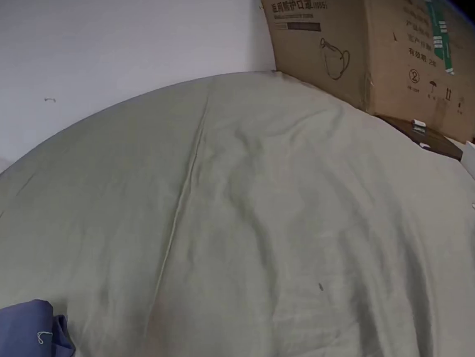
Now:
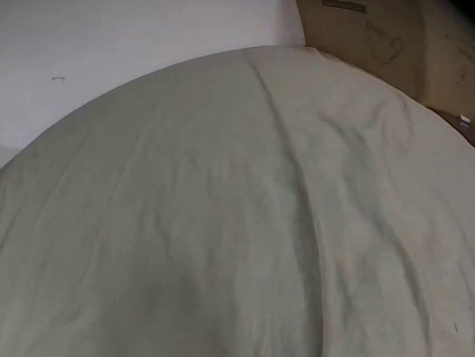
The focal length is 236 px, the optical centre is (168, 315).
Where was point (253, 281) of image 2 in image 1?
[127, 255]
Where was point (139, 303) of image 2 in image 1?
[58, 275]
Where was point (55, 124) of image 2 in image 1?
[45, 141]
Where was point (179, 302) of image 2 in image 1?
[80, 272]
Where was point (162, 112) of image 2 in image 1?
[118, 138]
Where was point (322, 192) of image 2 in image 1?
[201, 190]
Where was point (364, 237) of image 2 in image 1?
[224, 218]
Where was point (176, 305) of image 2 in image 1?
[78, 274]
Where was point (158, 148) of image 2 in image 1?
[103, 168]
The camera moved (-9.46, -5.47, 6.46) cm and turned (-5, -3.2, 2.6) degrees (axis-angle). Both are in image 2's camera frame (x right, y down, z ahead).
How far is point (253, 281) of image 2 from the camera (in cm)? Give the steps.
Match in image 1: (127, 255)
Lens distortion: small
With the camera's turn undone = (127, 255) rotated by (5, 3.2, -2.6) degrees = (136, 235)
Shift in x = 136 − 253 = -117 px
Pixels from centre = 136 − 168 = -32 px
Depth = (focal length × move right − pixels from centre × move ahead) ÷ shift = (236 × (-9.46) − (-32) × 6.46) ÷ (-117) = (-2232.56 − (-206.72)) ÷ (-117) = -2025.84 ÷ (-117) = 17.3 cm
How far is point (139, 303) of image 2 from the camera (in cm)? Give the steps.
Match in image 1: (58, 275)
Lens distortion: too large to triangulate
Estimated depth ≈ 19.7 cm
